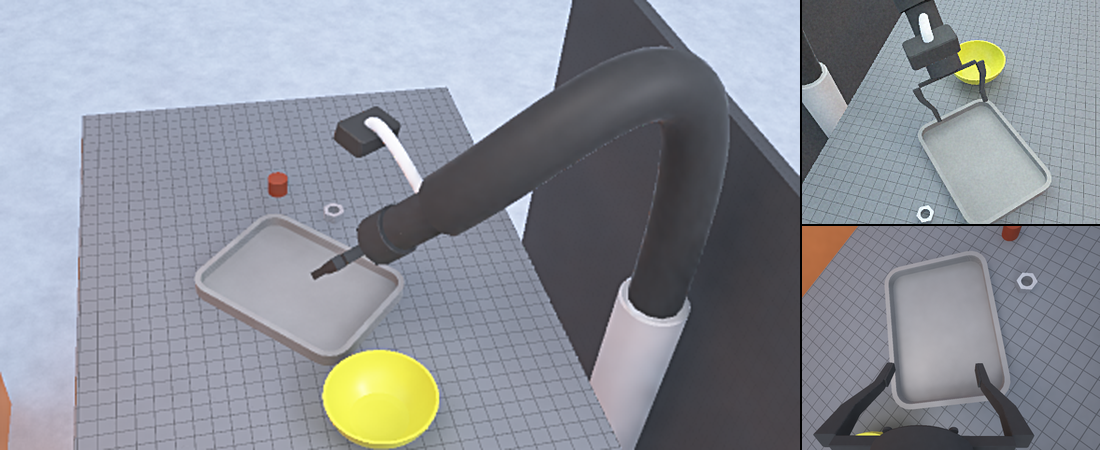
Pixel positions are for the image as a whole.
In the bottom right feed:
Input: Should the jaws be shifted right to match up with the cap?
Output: yes
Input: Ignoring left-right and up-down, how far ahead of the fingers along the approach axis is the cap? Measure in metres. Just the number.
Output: 0.168
